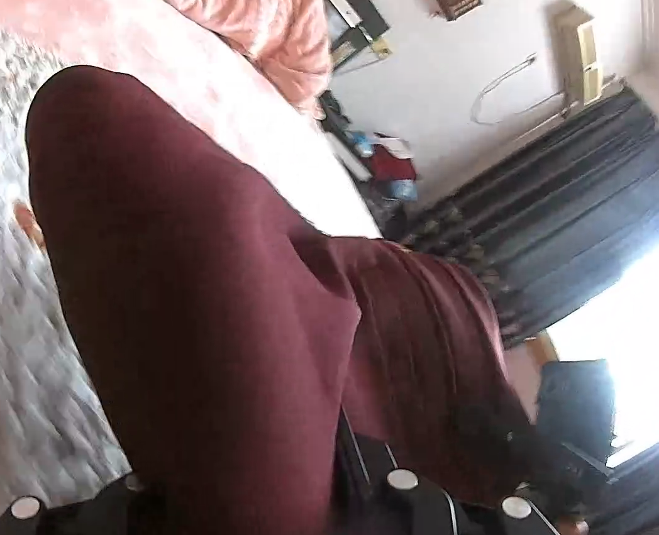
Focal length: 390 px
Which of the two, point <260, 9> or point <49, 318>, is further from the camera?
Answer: Point <260, 9> is more distant.
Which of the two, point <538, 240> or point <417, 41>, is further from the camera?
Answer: Point <538, 240> is more distant.
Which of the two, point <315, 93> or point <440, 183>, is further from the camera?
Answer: Point <440, 183> is more distant.
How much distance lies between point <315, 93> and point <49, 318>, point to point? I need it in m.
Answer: 1.30 m
